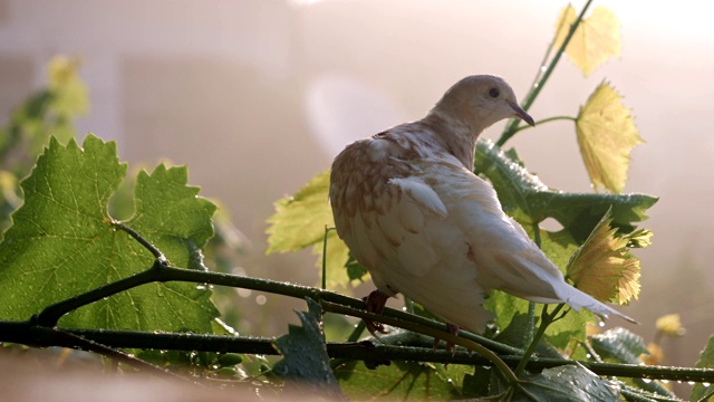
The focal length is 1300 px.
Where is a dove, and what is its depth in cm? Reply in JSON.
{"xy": [443, 213], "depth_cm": 74.0}
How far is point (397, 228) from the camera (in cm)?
75.1
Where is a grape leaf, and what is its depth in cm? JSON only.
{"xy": [555, 202], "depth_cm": 97.5}
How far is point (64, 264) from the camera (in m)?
0.93
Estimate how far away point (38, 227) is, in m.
0.94
